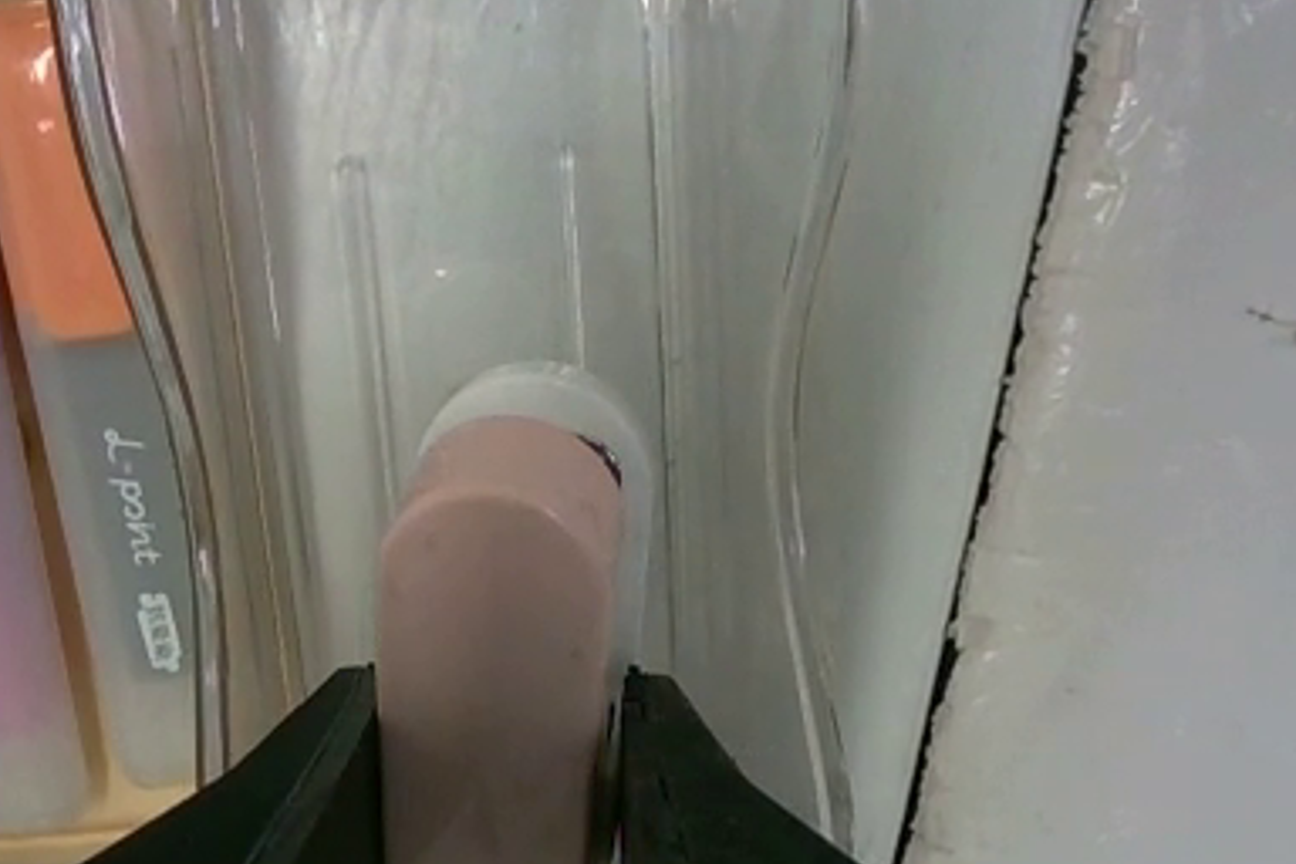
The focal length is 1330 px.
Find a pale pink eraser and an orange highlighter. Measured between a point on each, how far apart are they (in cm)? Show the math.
Pale pink eraser: pixel (501, 545), depth ≈ 11.9 cm
Orange highlighter: pixel (96, 403), depth ≈ 19.1 cm
Offset across the image ≈ 6.5 cm
Depth offset = 19.1 - 11.9 = 7.2 cm
Total distance = sqrt(offset across the image^2 + depth offset^2) = sqrt(6.5^2 + 7.2^2) = 9.7 cm
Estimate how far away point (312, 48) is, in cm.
19.1
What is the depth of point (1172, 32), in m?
0.19
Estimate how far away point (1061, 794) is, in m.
0.23
